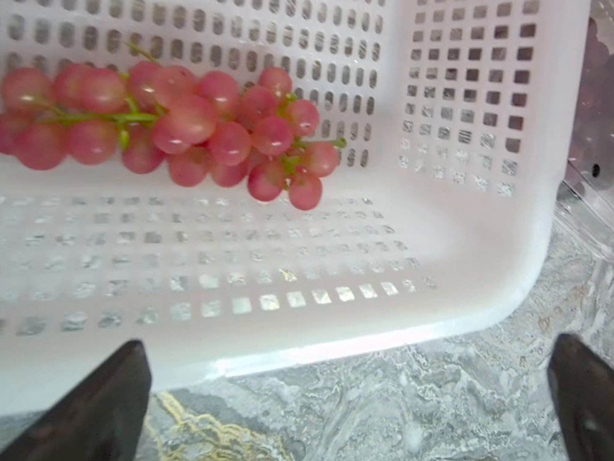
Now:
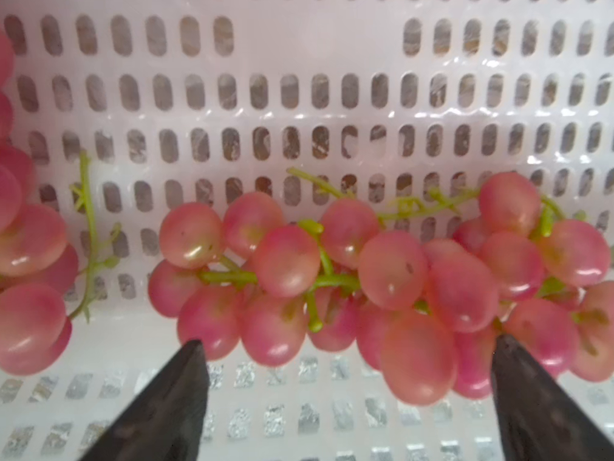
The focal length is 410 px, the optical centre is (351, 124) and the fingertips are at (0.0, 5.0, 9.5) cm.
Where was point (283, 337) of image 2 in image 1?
[99, 143]
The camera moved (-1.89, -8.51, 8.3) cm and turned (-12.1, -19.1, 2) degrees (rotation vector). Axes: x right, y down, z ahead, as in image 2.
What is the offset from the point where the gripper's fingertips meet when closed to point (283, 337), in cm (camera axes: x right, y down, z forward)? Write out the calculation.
In image 1: (99, 143)
Lens distortion: small
Corrected for the turn = (99, 143) rotated by (12.1, 19.1, -2) degrees = (258, 64)
Shift in y = 64 - 337 = -273 px
Pixels from centre = 64 - 124 = -60 px
Depth = (focal length * move down - pixels from centre * move ahead) / shift = (410 * (-8.51) - (-60) * 8.3) / (-273) = (-3489.1 - (-498)) / (-273) = -2991.1 / (-273) = 11.0 cm
Right of the camera ≈ -1.8 cm
Down from the camera ≈ 5.3 cm
From the fingertips = (right, down, depth) - fingertips = (-1.8, 5.3, 11.0) - (0.0, 5.0, 9.5) = (-1.8, 0.3, 1.5) cm
Is that point where the fingertips would close? maybe
